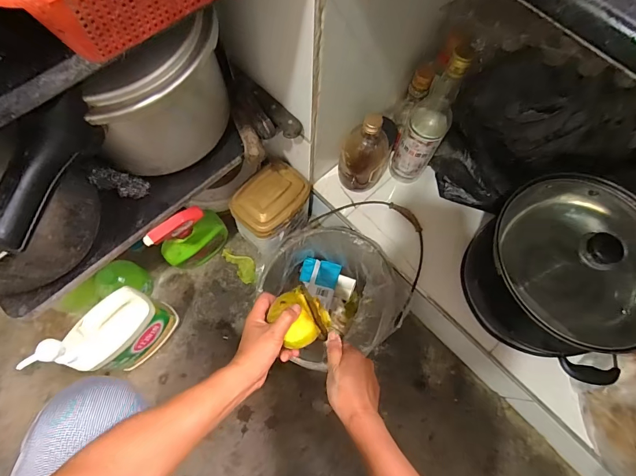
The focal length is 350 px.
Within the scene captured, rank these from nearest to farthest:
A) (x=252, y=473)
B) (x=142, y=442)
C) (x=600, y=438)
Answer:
1. (x=142, y=442)
2. (x=600, y=438)
3. (x=252, y=473)

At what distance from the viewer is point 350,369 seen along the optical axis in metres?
0.46

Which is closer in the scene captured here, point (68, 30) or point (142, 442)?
point (68, 30)

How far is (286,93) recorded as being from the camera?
51.5cm

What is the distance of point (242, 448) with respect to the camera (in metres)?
0.65

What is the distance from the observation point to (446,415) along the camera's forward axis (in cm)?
69.7

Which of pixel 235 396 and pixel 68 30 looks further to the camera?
pixel 235 396

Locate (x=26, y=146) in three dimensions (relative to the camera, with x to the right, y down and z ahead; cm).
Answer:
(-27.2, -8.5, 32.4)

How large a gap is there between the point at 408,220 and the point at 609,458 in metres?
0.48

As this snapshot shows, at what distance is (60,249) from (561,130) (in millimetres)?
724

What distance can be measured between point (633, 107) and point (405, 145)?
33.2cm

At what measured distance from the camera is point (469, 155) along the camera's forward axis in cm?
65.6

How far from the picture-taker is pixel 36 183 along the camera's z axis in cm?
33.9

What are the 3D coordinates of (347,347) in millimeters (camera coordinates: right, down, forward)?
(42, 153, 486)

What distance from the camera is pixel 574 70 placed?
1.662ft

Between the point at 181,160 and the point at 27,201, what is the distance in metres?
0.20

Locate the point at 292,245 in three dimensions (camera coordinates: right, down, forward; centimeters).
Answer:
(-4.6, 1.4, 62.5)

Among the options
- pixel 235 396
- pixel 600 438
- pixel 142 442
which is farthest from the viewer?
pixel 600 438

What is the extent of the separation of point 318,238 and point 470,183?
31.4 cm

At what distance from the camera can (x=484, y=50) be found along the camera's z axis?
1.854ft

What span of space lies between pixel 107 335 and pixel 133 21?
1.496 ft

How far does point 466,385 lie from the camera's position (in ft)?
2.31

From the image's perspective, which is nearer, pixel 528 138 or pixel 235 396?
pixel 235 396
